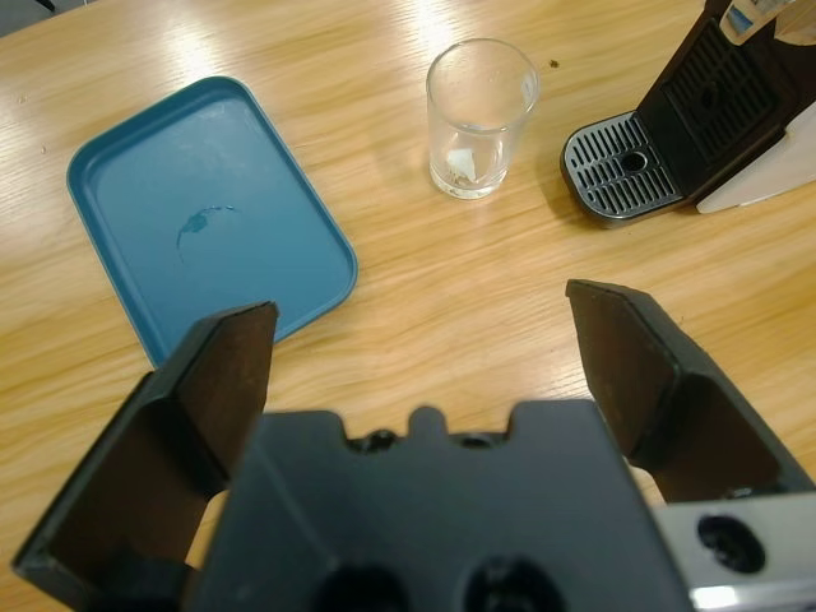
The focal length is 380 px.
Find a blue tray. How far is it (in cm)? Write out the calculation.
Location: (205, 219)
Edge pixels: (112, 281), (302, 174)
Size in the image = √((302 - 112)² + (281 - 174)²) = 218 px
Actual size ≈ 17.2 cm
Distance = focal length × actual size / size in the image = 380 × 17.2 / 218 = 30.0 cm
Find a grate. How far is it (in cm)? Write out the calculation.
Location: (718, 92)
Edge pixels: (680, 116), (750, 61)
Size in the image = √((750 - 680)² + (116 - 61)²) = 89 px
Actual size ≈ 5.5 cm
Distance = focal length × actual size / size in the image = 380 × 5.5 / 89 = 23.5 cm
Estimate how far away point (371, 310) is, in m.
0.297
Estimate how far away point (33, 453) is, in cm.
27.6
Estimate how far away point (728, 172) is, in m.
0.256
